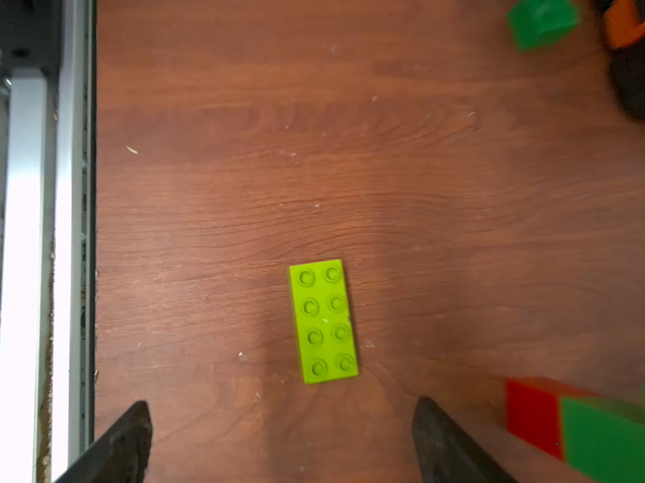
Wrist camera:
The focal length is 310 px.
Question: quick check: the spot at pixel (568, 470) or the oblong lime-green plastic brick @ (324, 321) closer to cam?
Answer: the oblong lime-green plastic brick @ (324, 321)

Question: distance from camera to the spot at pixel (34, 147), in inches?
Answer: 6.8 in

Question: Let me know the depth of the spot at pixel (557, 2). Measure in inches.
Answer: 9.8 in

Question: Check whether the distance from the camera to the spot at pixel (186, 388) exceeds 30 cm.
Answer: nope

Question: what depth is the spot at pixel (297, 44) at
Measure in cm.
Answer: 22.3 cm

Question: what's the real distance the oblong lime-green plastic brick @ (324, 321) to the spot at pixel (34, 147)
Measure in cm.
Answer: 20.7 cm

